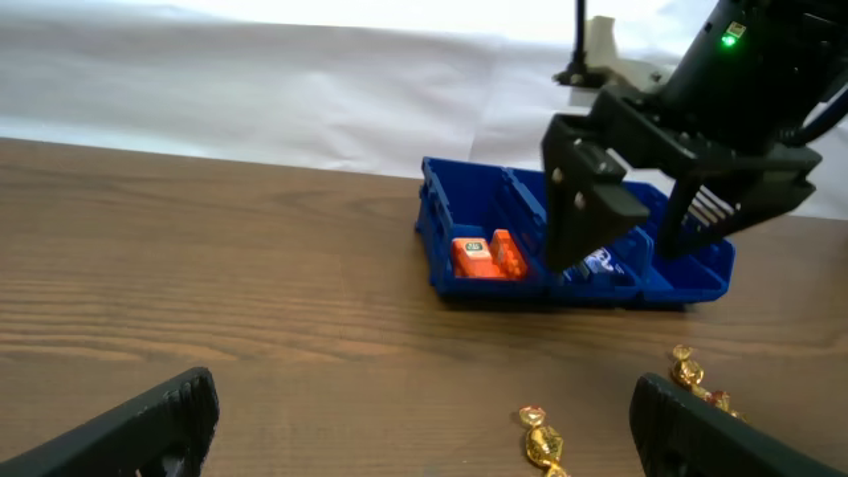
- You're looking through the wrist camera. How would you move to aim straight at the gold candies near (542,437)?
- Right 75 mm, down 166 mm
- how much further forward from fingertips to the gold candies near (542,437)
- 126 mm
